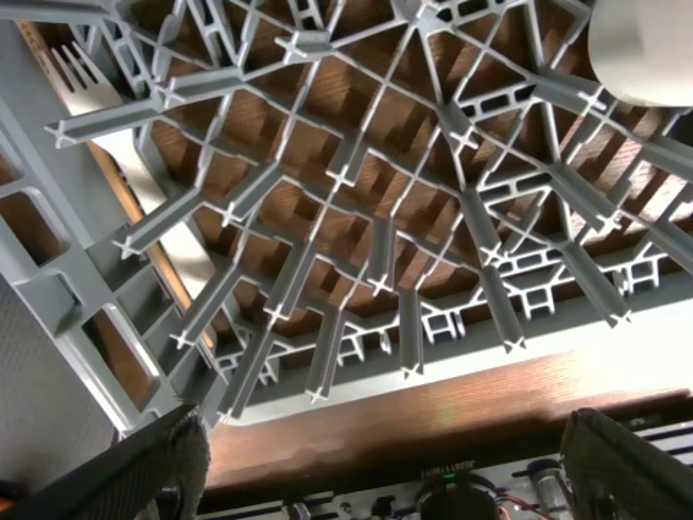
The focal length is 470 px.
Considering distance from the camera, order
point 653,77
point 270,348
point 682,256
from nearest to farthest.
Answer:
point 653,77, point 682,256, point 270,348

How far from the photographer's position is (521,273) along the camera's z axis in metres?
0.30

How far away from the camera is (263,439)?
0.41 meters

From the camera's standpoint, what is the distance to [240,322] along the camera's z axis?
0.34 meters

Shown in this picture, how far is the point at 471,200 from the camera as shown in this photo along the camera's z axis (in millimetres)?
260

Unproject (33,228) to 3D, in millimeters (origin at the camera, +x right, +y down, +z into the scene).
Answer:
(-161, -16, 255)

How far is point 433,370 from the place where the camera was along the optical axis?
0.32 m

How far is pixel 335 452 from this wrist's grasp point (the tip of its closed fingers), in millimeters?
337

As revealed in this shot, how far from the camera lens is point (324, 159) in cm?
29.1

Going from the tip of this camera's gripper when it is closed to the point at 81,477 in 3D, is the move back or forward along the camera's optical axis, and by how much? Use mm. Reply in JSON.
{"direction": "back", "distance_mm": 28}

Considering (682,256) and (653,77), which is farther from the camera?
(682,256)

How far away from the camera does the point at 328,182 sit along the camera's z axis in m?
0.30

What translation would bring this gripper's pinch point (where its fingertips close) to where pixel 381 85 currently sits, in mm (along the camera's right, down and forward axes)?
(11, -126, 150)

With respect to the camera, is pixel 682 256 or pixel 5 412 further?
pixel 5 412

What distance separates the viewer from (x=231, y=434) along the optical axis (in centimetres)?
40.6

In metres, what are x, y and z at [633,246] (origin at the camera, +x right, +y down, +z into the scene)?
(0.188, -0.009, 0.290)

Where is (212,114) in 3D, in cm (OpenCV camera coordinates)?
(-7.7, -8.5, 28.2)

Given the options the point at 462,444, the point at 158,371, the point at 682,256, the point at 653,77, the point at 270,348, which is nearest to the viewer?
the point at 653,77

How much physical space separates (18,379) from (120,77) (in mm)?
268

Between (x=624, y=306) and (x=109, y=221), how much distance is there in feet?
0.94

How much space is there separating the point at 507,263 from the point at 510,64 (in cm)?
11.9

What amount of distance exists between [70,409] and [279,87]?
0.32 metres

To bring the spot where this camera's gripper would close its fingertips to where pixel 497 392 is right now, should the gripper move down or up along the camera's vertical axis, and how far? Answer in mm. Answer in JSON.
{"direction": "down", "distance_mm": 69}

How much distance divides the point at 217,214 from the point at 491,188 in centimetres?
17.5

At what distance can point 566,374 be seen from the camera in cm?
34.5

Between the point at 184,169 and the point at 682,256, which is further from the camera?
the point at 184,169

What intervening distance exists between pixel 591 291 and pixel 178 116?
253 millimetres
